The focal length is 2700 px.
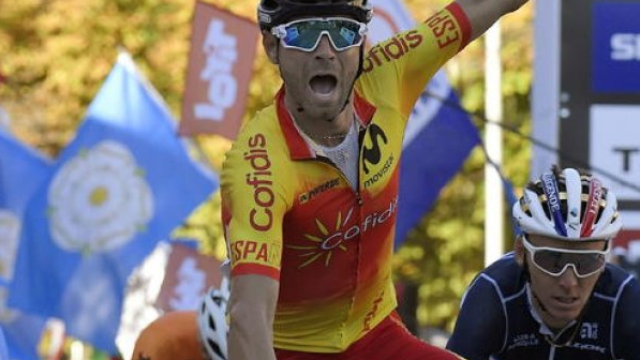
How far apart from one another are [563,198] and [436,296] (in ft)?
86.9

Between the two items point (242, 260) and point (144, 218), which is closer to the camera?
point (242, 260)

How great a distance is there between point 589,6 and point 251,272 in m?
9.44

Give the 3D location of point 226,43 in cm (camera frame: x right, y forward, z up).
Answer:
(-77, 2222, 113)

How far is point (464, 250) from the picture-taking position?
34.7 metres

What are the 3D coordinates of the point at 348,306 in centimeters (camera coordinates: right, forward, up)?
(9, 850, -40)

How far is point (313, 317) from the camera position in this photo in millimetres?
8529

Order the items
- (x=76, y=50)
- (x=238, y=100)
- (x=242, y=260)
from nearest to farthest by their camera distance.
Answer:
1. (x=242, y=260)
2. (x=238, y=100)
3. (x=76, y=50)

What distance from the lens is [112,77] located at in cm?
2285

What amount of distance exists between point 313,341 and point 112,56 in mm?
28291

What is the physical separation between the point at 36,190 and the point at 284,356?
14343mm

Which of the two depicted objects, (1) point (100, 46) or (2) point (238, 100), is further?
(1) point (100, 46)

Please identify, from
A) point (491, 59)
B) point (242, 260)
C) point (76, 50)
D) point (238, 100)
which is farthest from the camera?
point (76, 50)

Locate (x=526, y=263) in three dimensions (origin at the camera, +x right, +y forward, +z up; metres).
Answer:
(0.70, 9.10, -0.28)

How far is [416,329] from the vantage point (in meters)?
19.4

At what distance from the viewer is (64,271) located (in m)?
21.9

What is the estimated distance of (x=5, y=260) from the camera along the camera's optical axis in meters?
24.2

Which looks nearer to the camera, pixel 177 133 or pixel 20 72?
pixel 177 133

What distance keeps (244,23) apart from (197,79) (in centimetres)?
66

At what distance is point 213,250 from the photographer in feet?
112

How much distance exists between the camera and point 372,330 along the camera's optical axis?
8.59m

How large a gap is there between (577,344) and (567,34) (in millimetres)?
8003

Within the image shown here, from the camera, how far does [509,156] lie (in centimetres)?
3225
